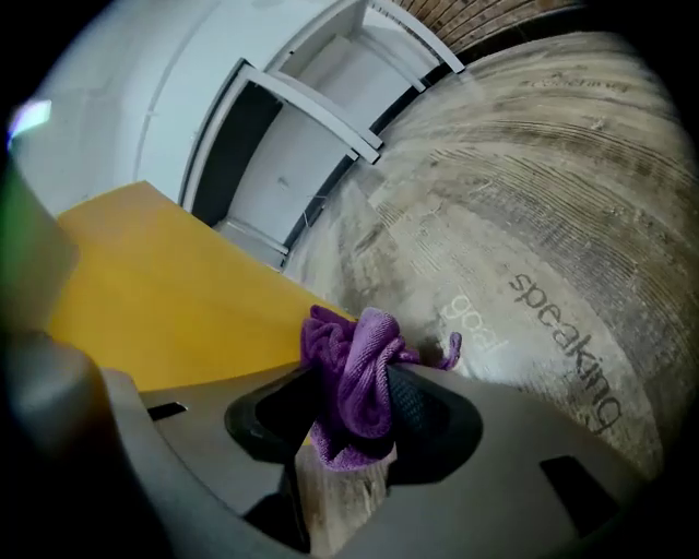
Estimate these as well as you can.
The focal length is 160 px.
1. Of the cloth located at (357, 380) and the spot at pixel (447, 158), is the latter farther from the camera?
Yes
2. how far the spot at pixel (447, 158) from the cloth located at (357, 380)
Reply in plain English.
The 3D distance between the spot at pixel (447, 158) and the cloth located at (357, 380) comes to 35 cm.
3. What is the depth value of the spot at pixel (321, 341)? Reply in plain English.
The distance between the camera and the spot at pixel (321, 341) comes out to 11 cm.
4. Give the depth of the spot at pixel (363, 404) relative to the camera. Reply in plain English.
Looking through the camera, the spot at pixel (363, 404) is about 8 cm away.
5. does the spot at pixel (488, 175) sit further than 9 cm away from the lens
Yes
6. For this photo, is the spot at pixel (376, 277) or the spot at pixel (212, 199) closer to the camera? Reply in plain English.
Looking at the spot at pixel (376, 277) and the spot at pixel (212, 199), the camera sits closer to the spot at pixel (376, 277).
